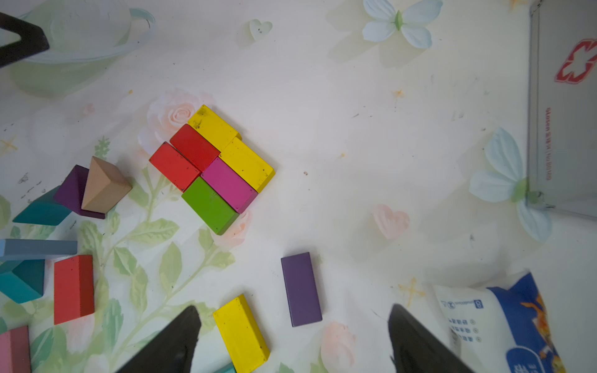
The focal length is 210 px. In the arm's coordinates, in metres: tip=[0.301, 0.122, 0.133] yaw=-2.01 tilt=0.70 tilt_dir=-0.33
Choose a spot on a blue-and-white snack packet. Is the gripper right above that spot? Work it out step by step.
Blue-and-white snack packet: at (503, 323)
Going straight down, the gripper lands at: (304, 279)
Error right in the picture ≈ 0.157 m
Error up in the picture ≈ -0.026 m
Picture right, in the arm's axes = (cos(yaw), sin(yaw)) = (cos(-2.01), sin(-2.01)) = (-0.425, -0.905)
Picture up, in the arm's axes = (-sin(yaw), cos(yaw)) = (0.905, -0.425)
Move = error right × picture right + error up × picture up = 0.157 × (-0.425, -0.905) + (-0.026) × (0.905, -0.425) = (-0.090, -0.131) m
Goal = tip + move = (0.301, 0.122) + (-0.090, -0.131) = (0.211, -0.009) m
Length of the move = √((-0.090)² + (-0.131)²) = 0.159 m
Lined up (within 0.02 m)? 0.159 ≥ 0.02, so no
